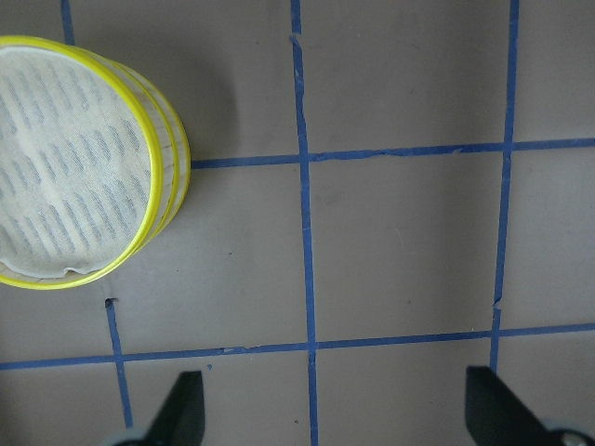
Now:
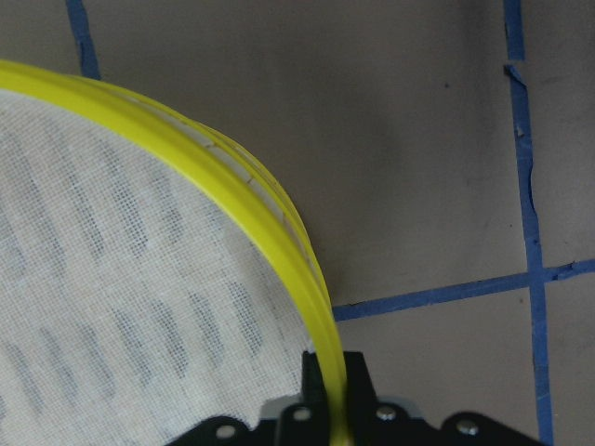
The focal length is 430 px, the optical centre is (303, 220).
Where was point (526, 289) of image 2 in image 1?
[298, 164]
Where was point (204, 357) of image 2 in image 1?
[98, 145]
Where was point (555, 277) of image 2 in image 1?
[314, 159]
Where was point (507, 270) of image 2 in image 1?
[287, 152]
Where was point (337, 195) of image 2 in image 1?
[194, 97]
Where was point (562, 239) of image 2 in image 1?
[319, 138]
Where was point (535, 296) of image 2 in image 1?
[303, 169]
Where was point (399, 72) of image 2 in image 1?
[231, 32]
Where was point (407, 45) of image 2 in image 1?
[236, 18]
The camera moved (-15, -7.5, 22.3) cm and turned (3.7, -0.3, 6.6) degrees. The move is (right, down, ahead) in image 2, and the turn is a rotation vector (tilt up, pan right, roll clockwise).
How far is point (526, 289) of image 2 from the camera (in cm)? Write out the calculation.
Same point in image 1: (298, 164)
Lens distortion: small
Corrected for the turn = (298, 164) rotated by (-3.7, 0.3, -6.6) degrees = (296, 193)
Parallax in x = 296 - 526 = -230 px
Pixels from centre = 296 - 303 = -7 px
Depth = (focal length × move right - pixels from centre × move ahead) / parallax = (430 × (-15) - (-7) × 22.3) / (-230) = (-6450 - (-156.1)) / (-230) = -6293.9 / (-230) = 27.4 cm
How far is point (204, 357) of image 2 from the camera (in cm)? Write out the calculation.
Same point in image 1: (98, 145)
Lens distortion: small
Corrected for the turn = (98, 145) rotated by (-3.7, 0.3, -6.6) degrees = (97, 197)
Parallax in y = 197 - 357 = -160 px
Pixels from centre = 197 - 220 = -23 px
Depth = (focal length × move down - pixels from centre × move ahead) / parallax = (430 × (-7.5) - (-23) × 22.3) / (-160) = (-3225 - (-512.9)) / (-160) = -2712.1 / (-160) = 17.0 cm
